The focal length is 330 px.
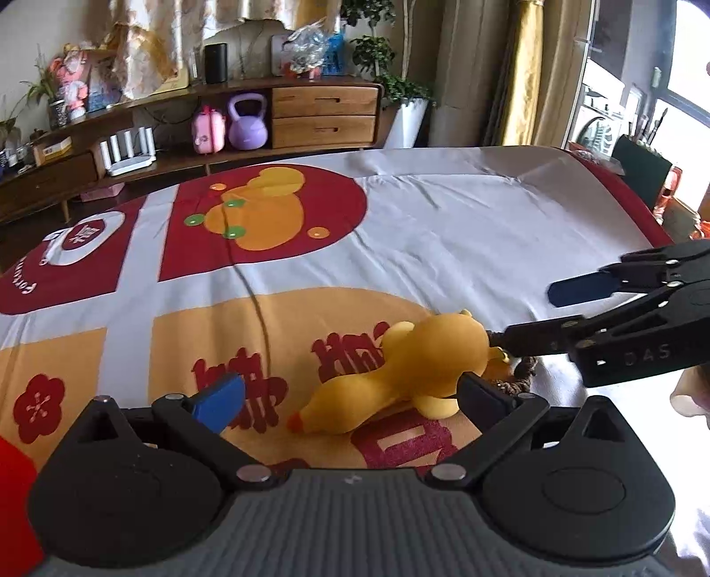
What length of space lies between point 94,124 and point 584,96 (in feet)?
8.231

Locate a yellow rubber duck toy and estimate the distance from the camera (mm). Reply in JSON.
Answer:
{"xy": [399, 373], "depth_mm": 157}

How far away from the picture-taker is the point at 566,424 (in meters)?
0.075

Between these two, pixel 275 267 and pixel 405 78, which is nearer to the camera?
pixel 275 267

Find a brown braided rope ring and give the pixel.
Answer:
(523,373)

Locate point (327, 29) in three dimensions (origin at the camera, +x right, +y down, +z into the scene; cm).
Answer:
(-11.7, -125.9, 119.6)

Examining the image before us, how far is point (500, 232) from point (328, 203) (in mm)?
186

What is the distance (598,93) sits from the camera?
4.496 ft

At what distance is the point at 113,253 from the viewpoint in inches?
10.02

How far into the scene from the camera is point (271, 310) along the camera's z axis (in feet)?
0.726

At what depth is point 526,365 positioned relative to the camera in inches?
6.89

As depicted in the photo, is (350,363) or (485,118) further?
(485,118)

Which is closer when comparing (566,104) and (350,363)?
(350,363)

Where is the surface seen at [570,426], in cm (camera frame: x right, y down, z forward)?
(5.8, 3.5, 6.9)

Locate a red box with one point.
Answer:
(13, 488)

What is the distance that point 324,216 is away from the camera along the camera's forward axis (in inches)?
12.52

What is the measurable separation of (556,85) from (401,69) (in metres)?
0.839

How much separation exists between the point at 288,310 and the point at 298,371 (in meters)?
0.050

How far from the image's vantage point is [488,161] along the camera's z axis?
19.82 inches

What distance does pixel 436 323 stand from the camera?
165 mm
